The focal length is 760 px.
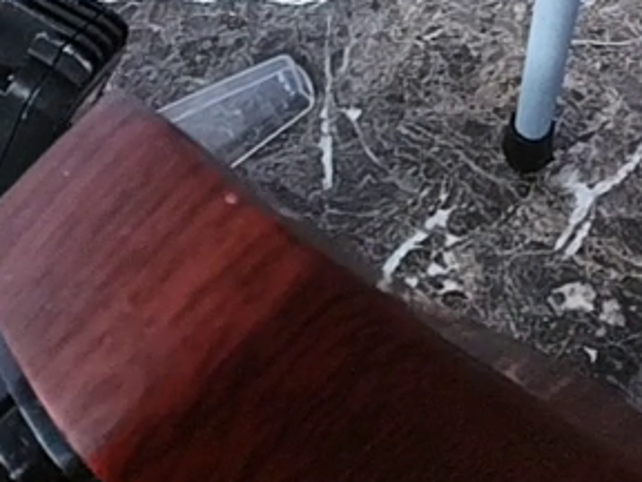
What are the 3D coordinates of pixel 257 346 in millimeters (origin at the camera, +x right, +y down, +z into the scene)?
(-6, 11, 77)

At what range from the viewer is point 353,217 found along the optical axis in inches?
12.55

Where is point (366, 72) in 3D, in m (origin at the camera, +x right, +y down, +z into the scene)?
(0.022, -0.081, 0.362)

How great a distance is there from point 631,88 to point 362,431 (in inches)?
9.90

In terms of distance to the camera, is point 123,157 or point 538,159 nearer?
point 123,157

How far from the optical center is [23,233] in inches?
3.36

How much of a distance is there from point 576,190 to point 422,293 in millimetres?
70

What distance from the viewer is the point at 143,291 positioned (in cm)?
7.8

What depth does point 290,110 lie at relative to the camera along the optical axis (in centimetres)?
37.1

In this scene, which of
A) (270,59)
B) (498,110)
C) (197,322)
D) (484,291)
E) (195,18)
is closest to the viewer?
(197,322)

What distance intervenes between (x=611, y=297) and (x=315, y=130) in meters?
0.166

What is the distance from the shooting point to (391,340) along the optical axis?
83 mm

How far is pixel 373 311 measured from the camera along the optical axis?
3.25 inches

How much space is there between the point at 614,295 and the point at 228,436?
204 mm

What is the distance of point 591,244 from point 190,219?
21.1cm

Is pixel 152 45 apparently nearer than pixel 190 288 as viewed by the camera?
No

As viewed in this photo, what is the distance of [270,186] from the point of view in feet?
1.152

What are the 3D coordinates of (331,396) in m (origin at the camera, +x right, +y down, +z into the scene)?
(0.001, 0.016, 0.081)

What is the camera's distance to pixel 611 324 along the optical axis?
0.243 meters

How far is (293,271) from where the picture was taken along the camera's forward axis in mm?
79

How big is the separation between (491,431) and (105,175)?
55 mm

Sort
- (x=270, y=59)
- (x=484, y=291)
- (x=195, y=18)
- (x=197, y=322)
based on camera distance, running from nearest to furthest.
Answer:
(x=197, y=322)
(x=484, y=291)
(x=270, y=59)
(x=195, y=18)
